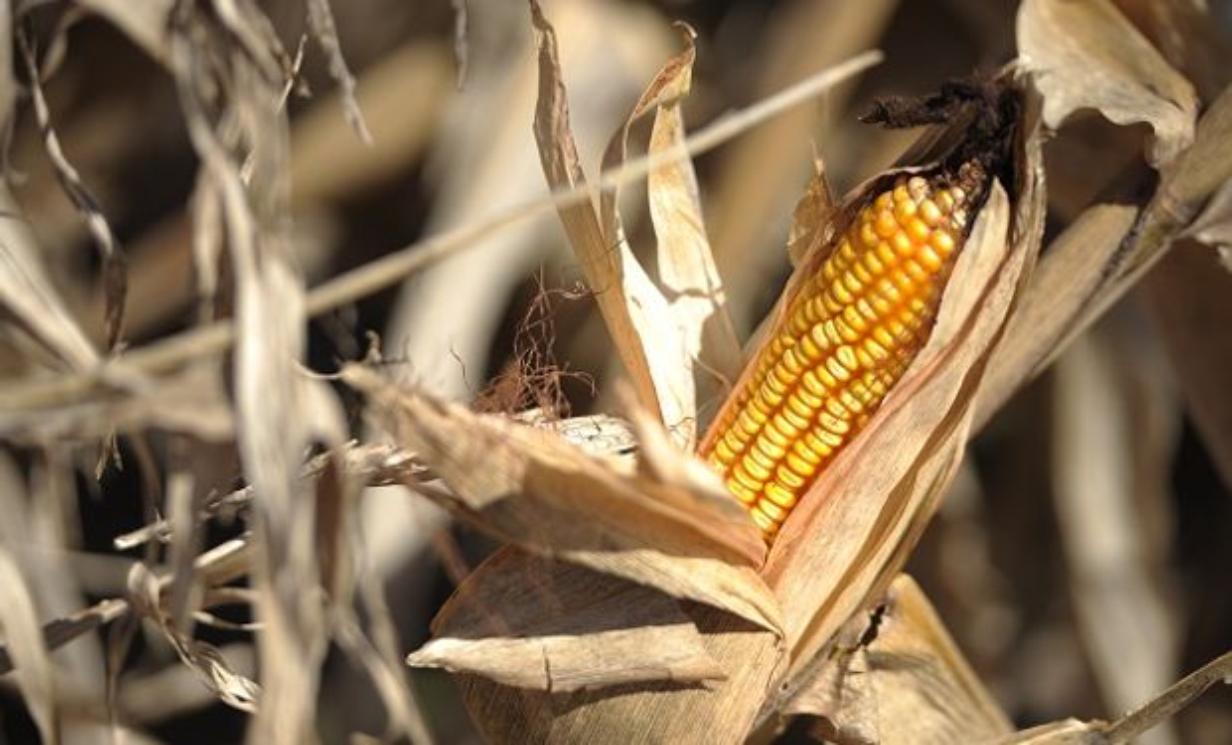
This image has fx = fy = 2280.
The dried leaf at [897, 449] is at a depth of 748 millimeters.
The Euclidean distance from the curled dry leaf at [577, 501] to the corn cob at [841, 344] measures 109 millimeters.
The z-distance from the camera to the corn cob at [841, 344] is 741 millimeters.
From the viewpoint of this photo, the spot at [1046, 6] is 819 millimeters away.
